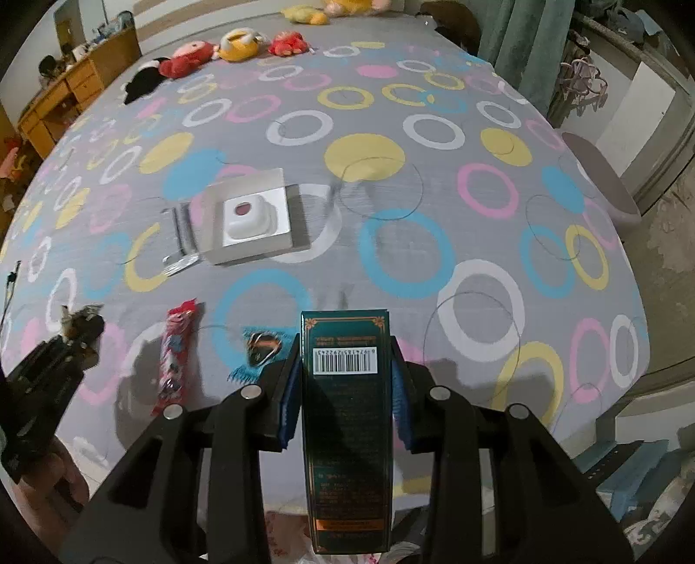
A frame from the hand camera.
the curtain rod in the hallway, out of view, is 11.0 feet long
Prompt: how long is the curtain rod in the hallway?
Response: the curtain rod in the hallway is 11.0 feet long.

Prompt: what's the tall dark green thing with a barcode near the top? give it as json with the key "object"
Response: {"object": "carton"}

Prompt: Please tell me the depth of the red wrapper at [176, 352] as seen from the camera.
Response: Approximately 0.202 m.

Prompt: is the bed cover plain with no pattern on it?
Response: no, it has circles and rings

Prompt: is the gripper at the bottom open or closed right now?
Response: closed around something

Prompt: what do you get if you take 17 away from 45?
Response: 45 minus 17 is 28.

